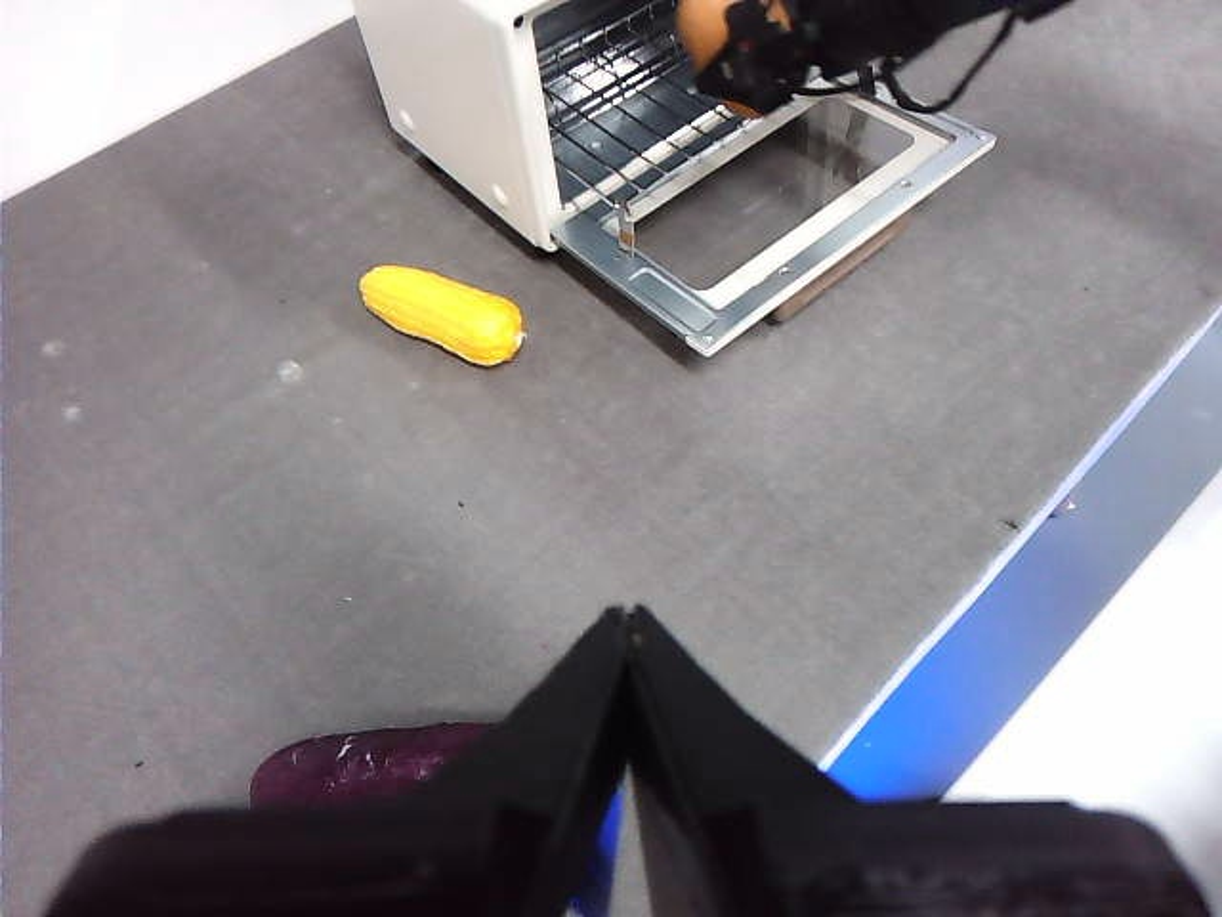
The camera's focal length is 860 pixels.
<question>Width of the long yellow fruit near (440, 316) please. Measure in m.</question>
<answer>0.046 meters</answer>
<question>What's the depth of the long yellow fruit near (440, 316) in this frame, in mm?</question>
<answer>578 millimeters</answer>
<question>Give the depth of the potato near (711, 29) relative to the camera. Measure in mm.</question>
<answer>495 millimeters</answer>
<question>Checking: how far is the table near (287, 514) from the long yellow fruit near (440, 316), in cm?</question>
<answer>16.1 centimeters</answer>
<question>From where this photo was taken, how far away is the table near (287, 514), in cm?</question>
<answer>54.0 centimeters</answer>
